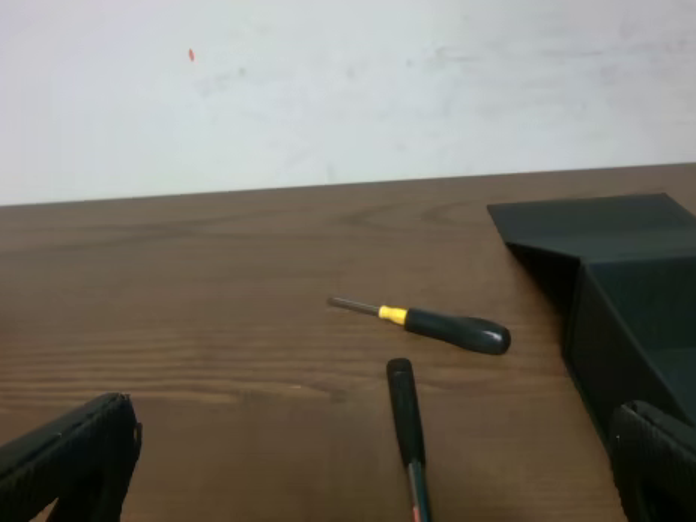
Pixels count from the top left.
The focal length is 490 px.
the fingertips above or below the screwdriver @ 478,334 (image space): Below.
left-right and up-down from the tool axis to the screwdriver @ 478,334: Right: 7 cm, down: 13 cm.
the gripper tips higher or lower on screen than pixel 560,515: Higher.
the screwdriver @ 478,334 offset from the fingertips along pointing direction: 21 cm.
